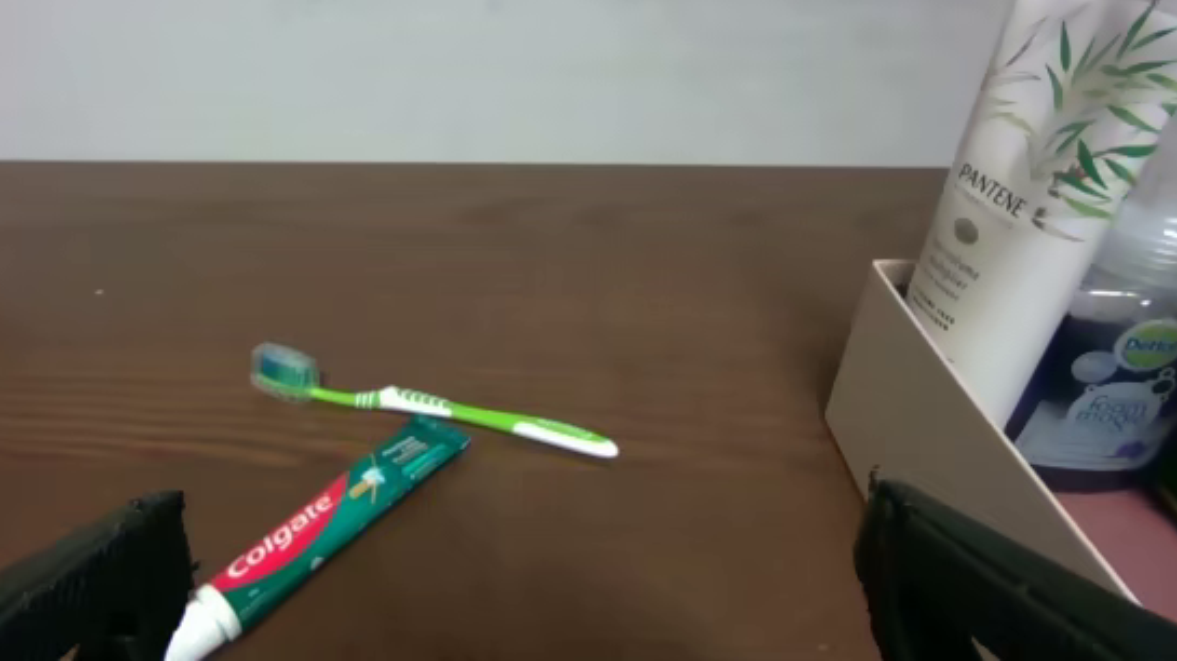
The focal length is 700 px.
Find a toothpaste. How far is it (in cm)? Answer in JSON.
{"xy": [253, 584], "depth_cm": 25.3}
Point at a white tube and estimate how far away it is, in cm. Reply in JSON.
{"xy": [1093, 65], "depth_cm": 20.8}
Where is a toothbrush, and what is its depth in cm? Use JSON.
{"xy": [281, 368], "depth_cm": 35.7}
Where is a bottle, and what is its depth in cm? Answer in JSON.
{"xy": [1106, 400], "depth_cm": 27.8}
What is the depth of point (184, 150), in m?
0.627
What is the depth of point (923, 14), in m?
0.541
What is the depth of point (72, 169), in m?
0.621
